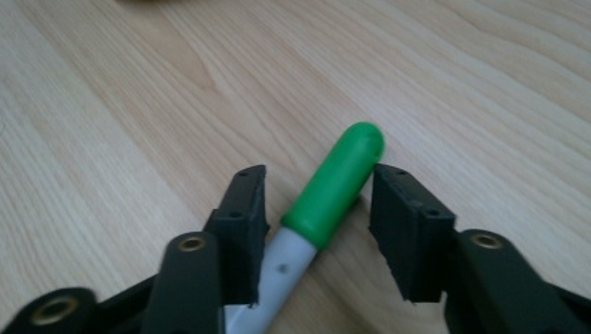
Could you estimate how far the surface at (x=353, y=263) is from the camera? 105 mm
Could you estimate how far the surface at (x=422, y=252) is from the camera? 69 mm
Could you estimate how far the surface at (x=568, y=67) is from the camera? 131 mm
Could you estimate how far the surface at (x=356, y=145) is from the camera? 92 mm
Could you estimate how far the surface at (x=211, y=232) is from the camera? 71 mm
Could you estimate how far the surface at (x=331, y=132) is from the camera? 123 mm
